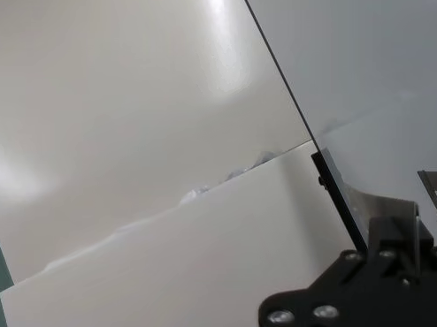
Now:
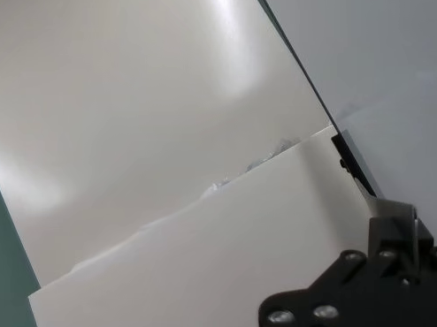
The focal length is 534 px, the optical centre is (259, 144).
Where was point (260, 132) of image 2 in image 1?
[243, 140]
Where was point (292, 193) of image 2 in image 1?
[270, 206]
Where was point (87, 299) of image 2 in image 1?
[58, 298]
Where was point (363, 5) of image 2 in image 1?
[342, 41]
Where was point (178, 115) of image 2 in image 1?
[162, 118]
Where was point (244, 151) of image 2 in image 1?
[226, 159]
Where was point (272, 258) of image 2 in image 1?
[246, 269]
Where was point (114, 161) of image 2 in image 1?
[95, 160]
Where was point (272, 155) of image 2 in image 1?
[253, 166]
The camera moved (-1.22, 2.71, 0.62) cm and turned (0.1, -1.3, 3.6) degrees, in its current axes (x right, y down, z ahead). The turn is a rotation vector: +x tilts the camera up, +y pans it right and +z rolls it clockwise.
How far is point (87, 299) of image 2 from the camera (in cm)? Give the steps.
In image 1: (58, 298)
Lens distortion: small
Without the rotation = (58, 298) rotated by (-0.1, 1.3, -3.6) degrees = (82, 310)
Shift in y = 310 - 299 = 11 px
Pixels from centre = 310 - 144 = 166 px
Depth = (focal length * move down - pixels from centre * move ahead) / shift = (534 * 2.71 - 166 * 0.62) / 11 = (1447.14 - 102.92) / 11 = 1344.22 / 11 = 122.2 cm
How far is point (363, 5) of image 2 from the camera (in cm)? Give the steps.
In image 1: (342, 41)
Lens distortion: small
Without the rotation = (342, 41) rotated by (-0.1, 1.3, -3.6) degrees = (348, 36)
Shift in y = 36 - 5 = 31 px
Pixels from centre = 36 - 144 = -108 px
Depth = (focal length * move down - pixels from centre * move ahead) / shift = (534 * 2.71 - (-108) * 0.62) / 31 = (1447.14 - (-66.96)) / 31 = 1514.1 / 31 = 48.8 cm
